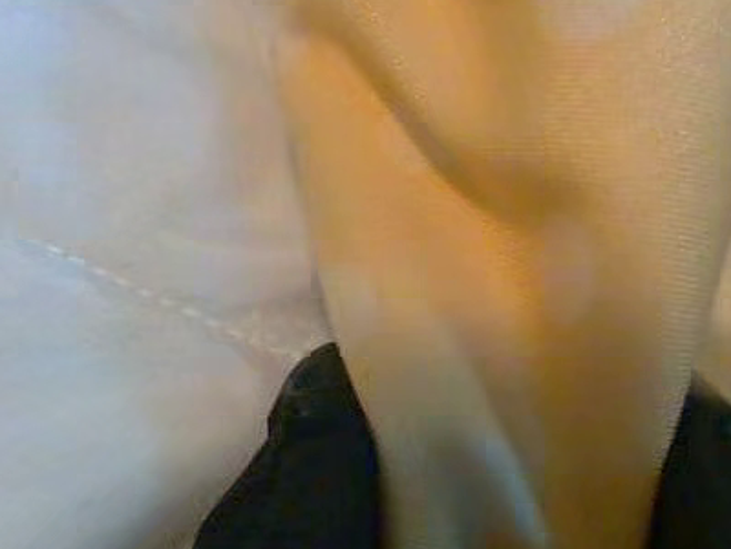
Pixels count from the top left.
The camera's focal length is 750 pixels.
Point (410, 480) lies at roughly seven centimetres from the camera.
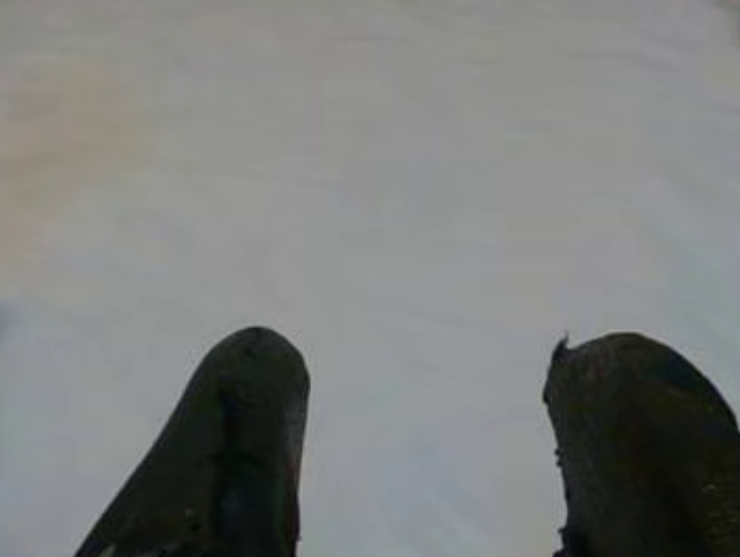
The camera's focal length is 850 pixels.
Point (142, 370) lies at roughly thirty-six centimetres from the camera.
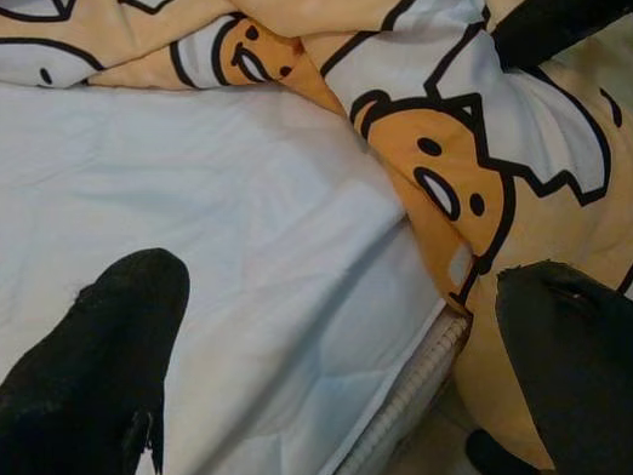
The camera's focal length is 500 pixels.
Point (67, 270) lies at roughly twenty-seven centimetres from the camera.
